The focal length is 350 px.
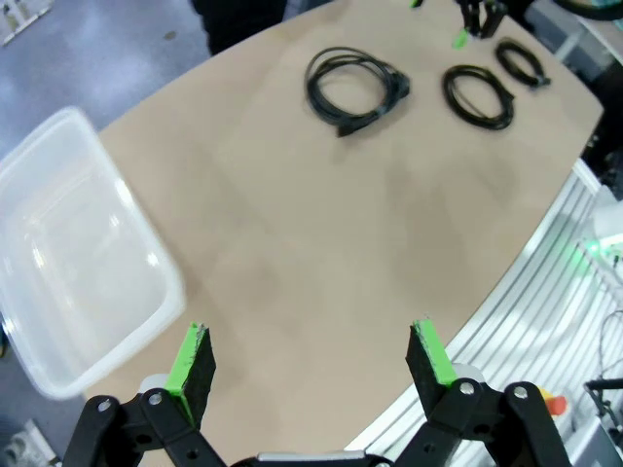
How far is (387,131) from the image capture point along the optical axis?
21.03 inches

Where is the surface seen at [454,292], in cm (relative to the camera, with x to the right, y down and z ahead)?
(19.9, 7.4, 46.3)

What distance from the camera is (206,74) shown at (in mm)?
545

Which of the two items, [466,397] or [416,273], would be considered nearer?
[466,397]

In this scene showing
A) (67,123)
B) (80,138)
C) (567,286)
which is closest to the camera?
(67,123)

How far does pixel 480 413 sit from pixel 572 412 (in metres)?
0.769

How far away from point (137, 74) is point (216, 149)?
155.6 cm

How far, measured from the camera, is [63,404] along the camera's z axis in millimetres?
1054

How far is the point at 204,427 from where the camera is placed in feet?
1.261

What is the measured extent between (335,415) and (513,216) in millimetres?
408

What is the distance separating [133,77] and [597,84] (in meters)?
3.120

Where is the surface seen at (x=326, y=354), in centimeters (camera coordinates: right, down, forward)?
(1.9, 14.4, 42.5)

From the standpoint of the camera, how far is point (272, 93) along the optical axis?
540 mm

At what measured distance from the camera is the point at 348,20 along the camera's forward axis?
0.617 metres

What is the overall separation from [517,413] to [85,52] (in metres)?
2.451

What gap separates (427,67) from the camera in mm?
593

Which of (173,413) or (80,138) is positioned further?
(80,138)

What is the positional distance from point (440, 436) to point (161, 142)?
537mm

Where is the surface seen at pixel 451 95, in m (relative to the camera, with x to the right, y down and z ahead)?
(0.249, -0.255, 0.560)

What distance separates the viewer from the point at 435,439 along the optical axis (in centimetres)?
7.5

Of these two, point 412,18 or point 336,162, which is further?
point 412,18

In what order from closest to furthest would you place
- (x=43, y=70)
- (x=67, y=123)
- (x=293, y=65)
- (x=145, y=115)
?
1. (x=67, y=123)
2. (x=145, y=115)
3. (x=293, y=65)
4. (x=43, y=70)

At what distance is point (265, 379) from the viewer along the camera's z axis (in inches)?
16.13
